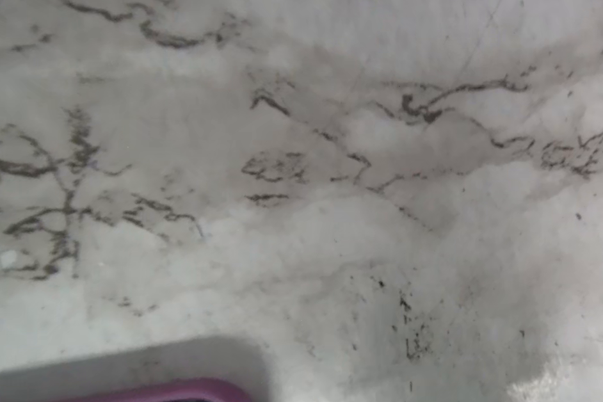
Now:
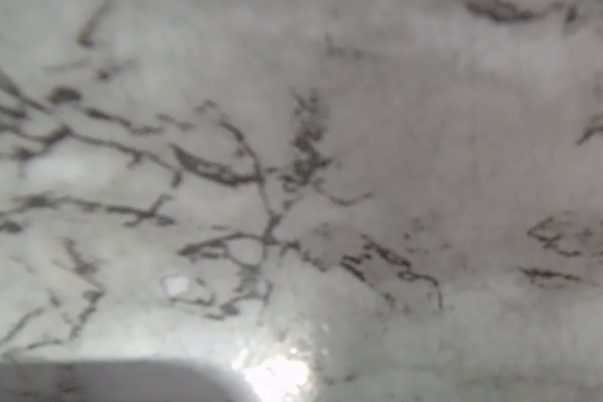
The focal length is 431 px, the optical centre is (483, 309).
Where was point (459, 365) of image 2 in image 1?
[228, 277]
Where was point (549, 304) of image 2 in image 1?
[274, 217]
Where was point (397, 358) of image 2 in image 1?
[181, 281]
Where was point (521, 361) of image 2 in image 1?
[271, 264]
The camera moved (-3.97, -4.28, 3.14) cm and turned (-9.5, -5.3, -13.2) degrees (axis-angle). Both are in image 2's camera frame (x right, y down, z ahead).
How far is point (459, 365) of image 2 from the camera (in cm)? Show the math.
Match in image 1: (228, 277)
Lens distortion: small
Corrected for the turn = (228, 277) rotated by (9.5, 5.3, 13.2) degrees = (293, 154)
Parallax in y = 154 − 365 = -211 px
Pixels from centre = 154 − 309 = -155 px
Depth = (focal length × move down − pixels from centre × move ahead) / parallax = (431 × (-4.28) − (-155) × 3.14) / (-211) = (-1844.68 − (-486.7)) / (-211) = -1357.98 / (-211) = 6.4 cm
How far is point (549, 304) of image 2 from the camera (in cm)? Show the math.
Match in image 1: (274, 217)
Lens distortion: small, but non-square pixels can throw off triangulation
Estimated depth ≈ 6.2 cm
